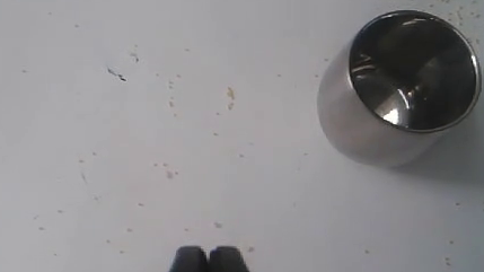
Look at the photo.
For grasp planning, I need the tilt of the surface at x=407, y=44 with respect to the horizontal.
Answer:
about 85°
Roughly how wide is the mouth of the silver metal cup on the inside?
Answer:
about 6.0 centimetres
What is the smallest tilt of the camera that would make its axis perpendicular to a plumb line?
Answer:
about 70°
